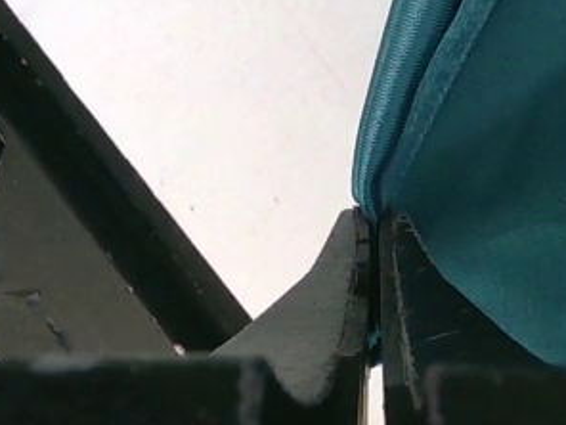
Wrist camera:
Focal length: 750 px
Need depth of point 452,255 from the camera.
0.174m.
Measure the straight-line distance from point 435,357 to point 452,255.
0.098m.
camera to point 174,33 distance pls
0.223m.
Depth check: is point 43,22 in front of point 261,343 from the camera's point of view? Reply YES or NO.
NO.
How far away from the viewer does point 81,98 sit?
0.265m.
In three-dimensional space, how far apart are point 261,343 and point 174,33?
0.156m.
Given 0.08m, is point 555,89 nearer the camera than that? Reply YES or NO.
NO.
